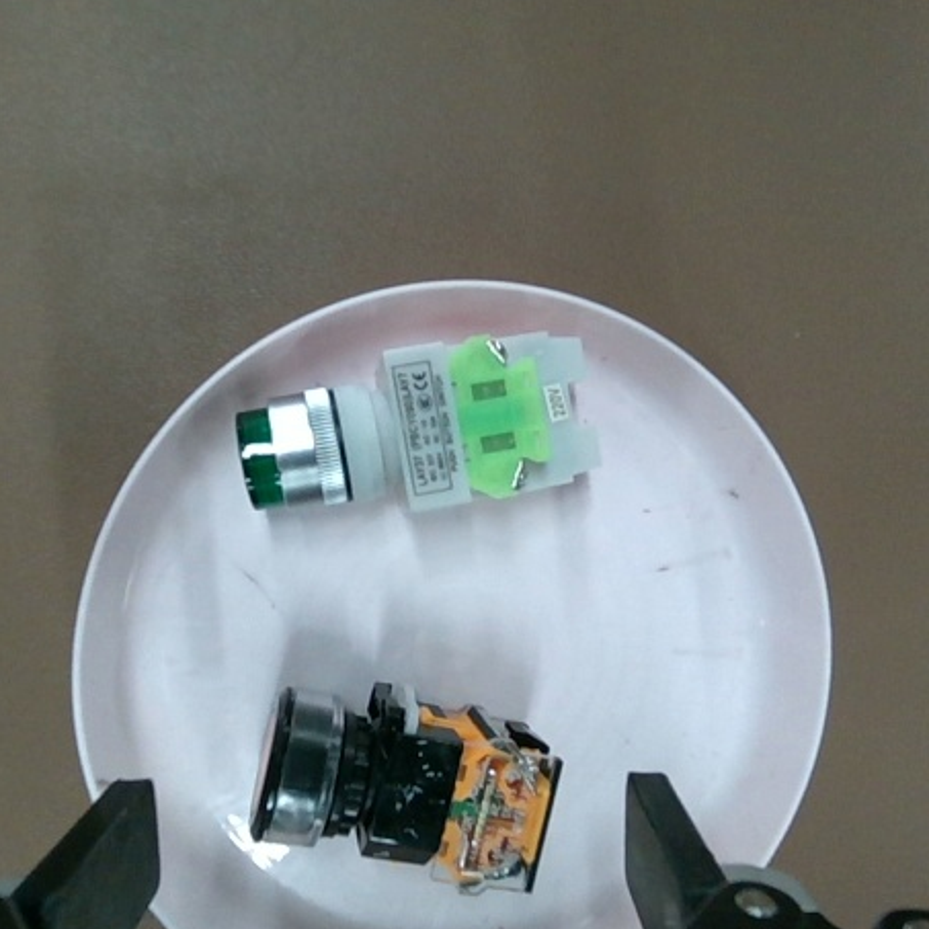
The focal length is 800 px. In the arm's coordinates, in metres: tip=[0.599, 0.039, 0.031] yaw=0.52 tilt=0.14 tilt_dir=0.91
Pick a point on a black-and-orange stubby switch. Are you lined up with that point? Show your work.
Black-and-orange stubby switch: pixel (409, 790)
Where the gripper would land: (391, 773)
Gap right in the image ≈ 0.004 m
Gap up in the image ≈ -0.005 m
Image right, in the arm's axes = (cos(yaw), sin(yaw)) = (cos(0.52), sin(0.52)) = (0.868, 0.497)
Image up, in the arm's axes = (-sin(yaw), cos(yaw)) = (-0.497, 0.868)
Move = gap right × image right + gap up × image up = 0.004 × (0.868, 0.497) + (-0.005) × (-0.497, 0.868) = (0.006, -0.002) m
New position = tip + move = (0.599, 0.039) + (0.006, -0.002) = (0.605, 0.037) m
Distance to move = √(0.006² + (-0.002)²) = 0.006 m
Lined up (within 0.02 m)? 0.006 < 0.02, so yes
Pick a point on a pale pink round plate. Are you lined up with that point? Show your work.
Pale pink round plate: pixel (747, 528)
Where the gripper would land: (391, 773)
Gap right in the image ≈ 0.098 m
Gap up in the image ≈ 0.051 m
Image right, in the arm's axes = (cos(yaw), sin(yaw)) = (cos(0.52), sin(0.52)) = (0.868, 0.497)
Image up, in the arm's axes = (-sin(yaw), cos(yaw)) = (-0.497, 0.868)
Move = gap right × image right + gap up × image up = 0.098 × (0.868, 0.497) + 0.051 × (-0.497, 0.868) = (0.060, 0.093) m
New position = tip + move = (0.599, 0.039) + (0.060, 0.093) = (0.659, 0.132) m
Distance to move = √(0.060² + 0.093²) = 0.111 m
Lined up (within 0.02 m)? 0.111 ≥ 0.02, so no
